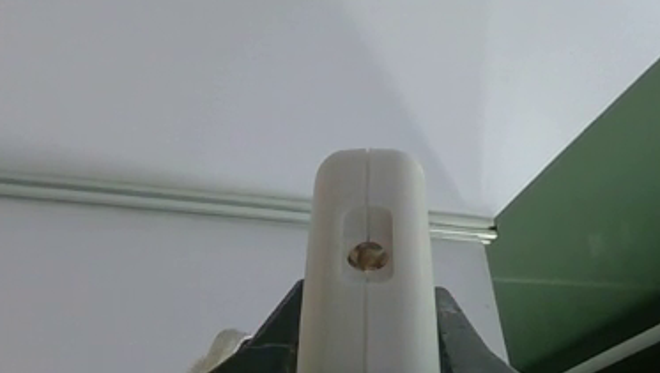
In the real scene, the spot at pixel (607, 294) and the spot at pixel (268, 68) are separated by 182.2 centimeters, point to point.
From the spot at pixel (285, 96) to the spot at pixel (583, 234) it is 134.3 centimeters.
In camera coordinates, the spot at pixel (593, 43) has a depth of 88.1 centimeters.
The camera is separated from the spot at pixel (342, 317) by 9.6 centimeters.
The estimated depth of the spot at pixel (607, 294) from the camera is 236.2 centimeters.
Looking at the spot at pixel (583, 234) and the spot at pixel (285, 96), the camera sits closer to the spot at pixel (285, 96).
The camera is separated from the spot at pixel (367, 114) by 97.1 centimeters.
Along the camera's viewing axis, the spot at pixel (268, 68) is 87.9 centimeters out.
